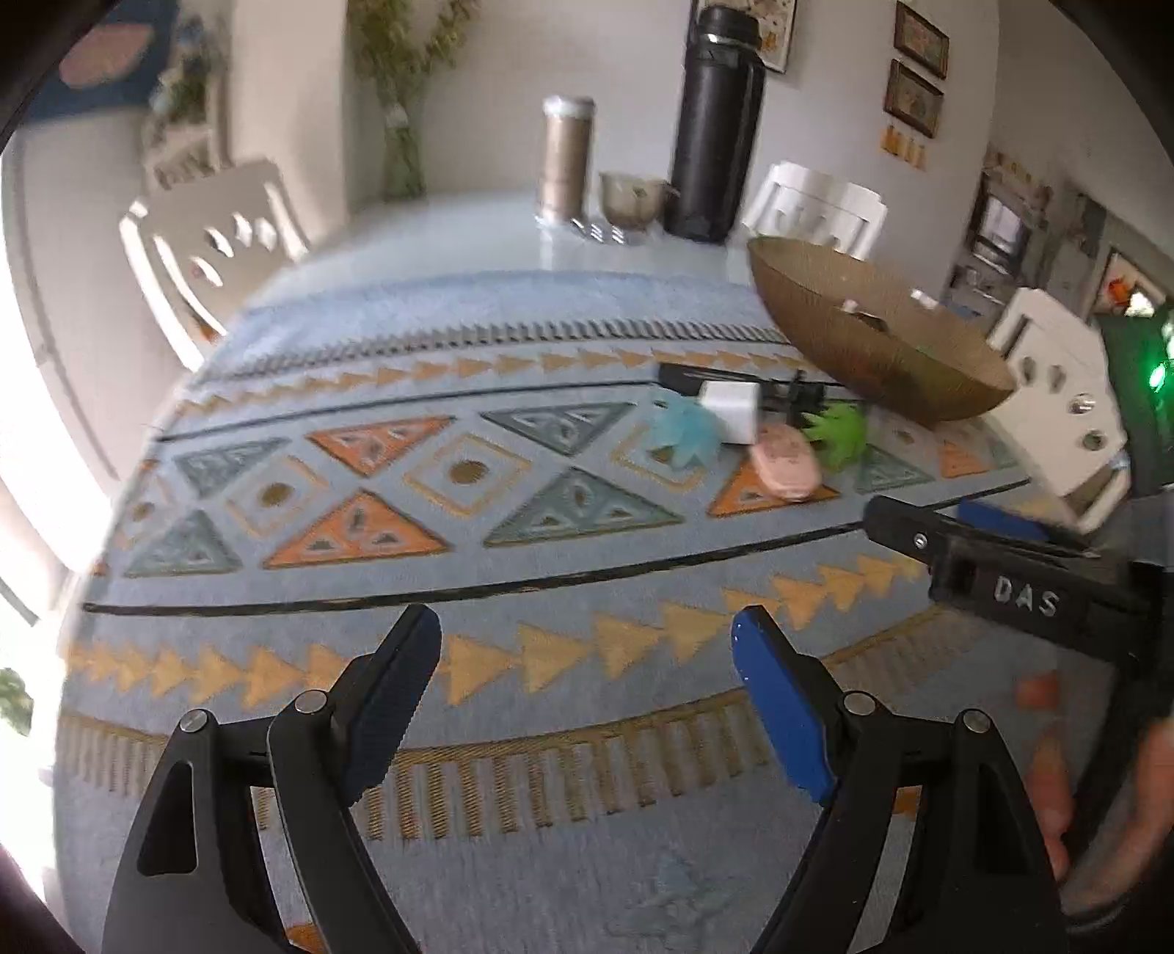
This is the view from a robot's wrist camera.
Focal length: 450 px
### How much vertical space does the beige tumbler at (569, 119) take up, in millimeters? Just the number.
185

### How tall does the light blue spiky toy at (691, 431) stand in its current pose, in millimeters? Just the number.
22

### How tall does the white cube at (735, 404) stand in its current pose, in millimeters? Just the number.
33

